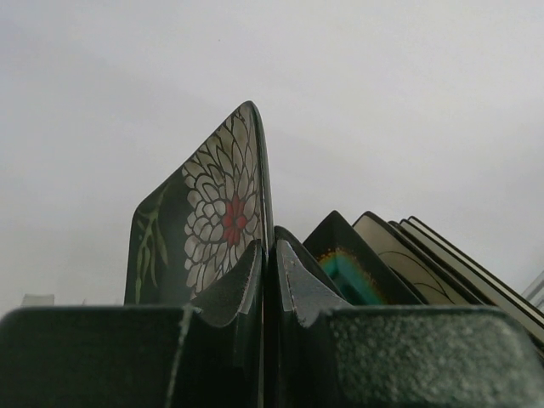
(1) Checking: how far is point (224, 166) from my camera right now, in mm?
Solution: 185
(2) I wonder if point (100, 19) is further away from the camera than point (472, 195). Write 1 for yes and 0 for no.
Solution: 0
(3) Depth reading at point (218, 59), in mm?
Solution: 379
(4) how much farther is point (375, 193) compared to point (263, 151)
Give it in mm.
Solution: 357
